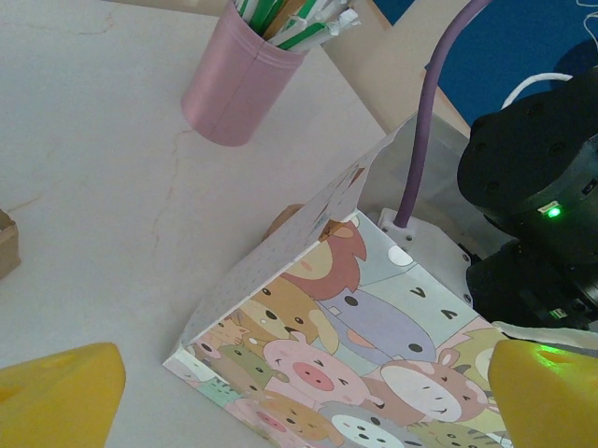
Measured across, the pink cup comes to ninety-four millimetres.
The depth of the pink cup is three hundred ninety-eight millimetres.
